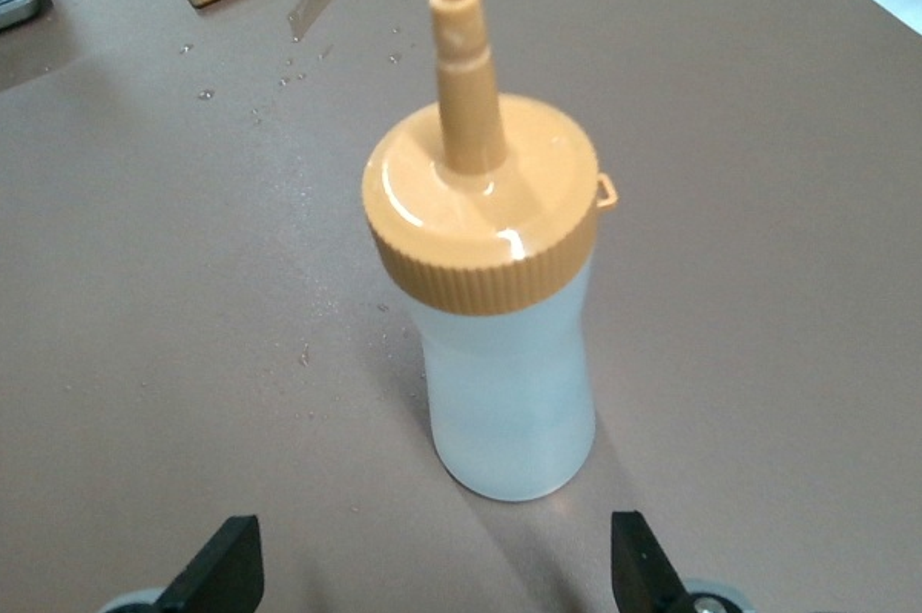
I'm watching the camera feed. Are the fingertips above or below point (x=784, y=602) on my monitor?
above

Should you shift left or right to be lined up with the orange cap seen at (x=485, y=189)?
right

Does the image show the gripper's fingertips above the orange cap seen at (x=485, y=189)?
no

